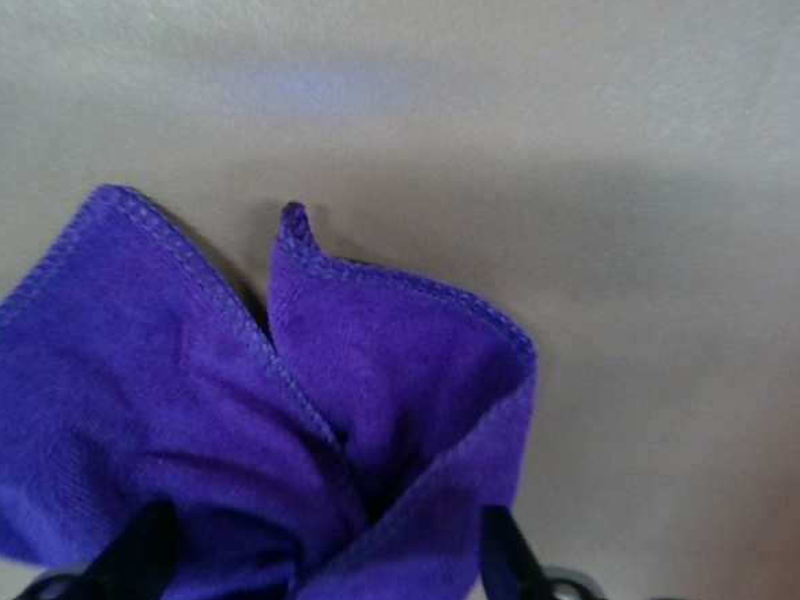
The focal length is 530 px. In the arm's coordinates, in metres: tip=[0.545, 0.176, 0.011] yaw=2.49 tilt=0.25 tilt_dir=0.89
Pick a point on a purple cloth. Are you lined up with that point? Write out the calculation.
Purple cloth: pixel (329, 457)
Where the gripper would land: (333, 516)
Error right in the image ≈ 0.000 m
Error up in the image ≈ 0.026 m
Image right, in the arm's axes = (cos(yaw), sin(yaw)) = (cos(2.49), sin(2.49)) = (-0.795, 0.606)
Image up, in the arm's axes = (-sin(yaw), cos(yaw)) = (-0.606, -0.795)
Move = error right · image right + error up · image up = 0.000 · (-0.795, 0.606) + 0.026 · (-0.606, -0.795) = (-0.016, -0.021) m
Target = tip + move = (0.545, 0.176) + (-0.016, -0.021) = (0.529, 0.155) m
Distance to move = √((-0.016)² + (-0.021)²) = 0.026 m
Lined up (within 0.02 m)? 0.026 ≥ 0.02, so no
